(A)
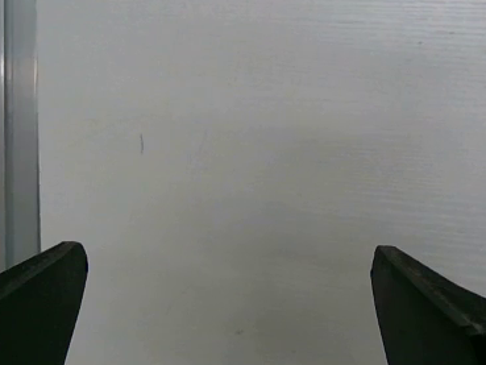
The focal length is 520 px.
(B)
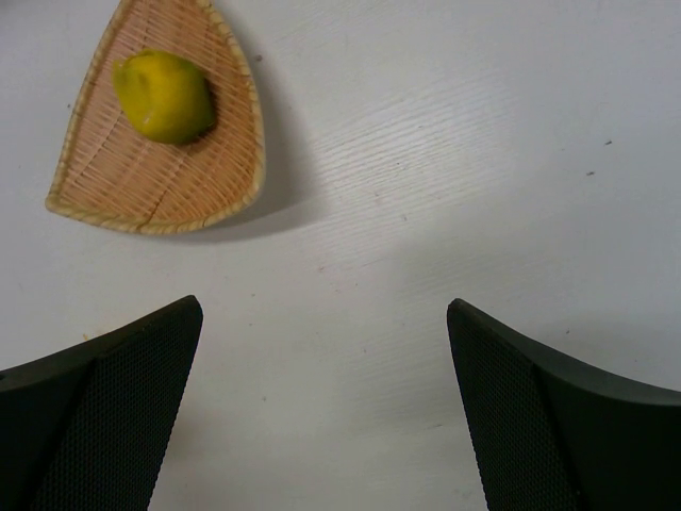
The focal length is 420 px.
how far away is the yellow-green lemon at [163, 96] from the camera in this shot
~299 mm
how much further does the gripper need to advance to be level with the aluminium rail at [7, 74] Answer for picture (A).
~237 mm
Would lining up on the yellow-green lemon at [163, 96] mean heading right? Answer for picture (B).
no
